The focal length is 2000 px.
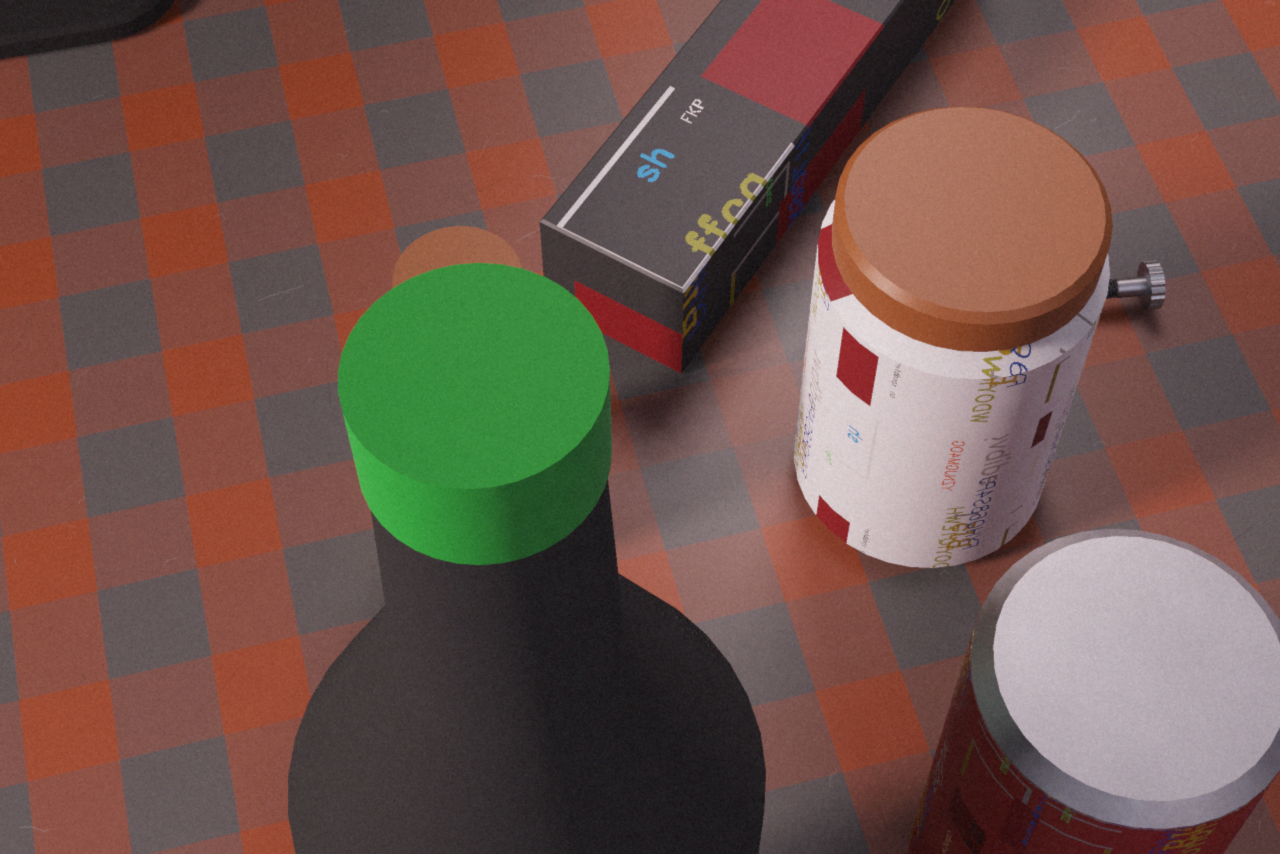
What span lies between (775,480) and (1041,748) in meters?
0.18

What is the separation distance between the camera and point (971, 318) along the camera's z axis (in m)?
0.45

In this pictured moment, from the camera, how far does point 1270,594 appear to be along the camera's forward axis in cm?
54.3

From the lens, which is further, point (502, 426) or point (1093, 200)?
point (1093, 200)

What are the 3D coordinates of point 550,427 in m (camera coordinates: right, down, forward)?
(-0.010, 0.000, 0.217)

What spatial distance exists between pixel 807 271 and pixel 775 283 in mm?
11

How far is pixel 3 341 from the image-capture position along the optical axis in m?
0.59

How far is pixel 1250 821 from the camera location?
20.03 inches

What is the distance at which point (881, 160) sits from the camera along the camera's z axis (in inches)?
18.59

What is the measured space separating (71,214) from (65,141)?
3.0 centimetres

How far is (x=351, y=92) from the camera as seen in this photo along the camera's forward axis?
2.101ft

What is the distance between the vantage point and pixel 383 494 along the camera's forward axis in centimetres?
22.1

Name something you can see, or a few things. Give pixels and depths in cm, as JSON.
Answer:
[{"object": "bolt", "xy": [1141, 286], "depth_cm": 58.7}]

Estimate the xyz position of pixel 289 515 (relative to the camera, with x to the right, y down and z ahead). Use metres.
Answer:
(-0.098, 0.025, 0.557)

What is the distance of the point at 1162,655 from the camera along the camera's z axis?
1.309ft

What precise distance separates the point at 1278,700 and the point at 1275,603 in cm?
15.5

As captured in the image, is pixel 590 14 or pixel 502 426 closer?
pixel 502 426

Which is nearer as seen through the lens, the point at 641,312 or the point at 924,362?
the point at 924,362
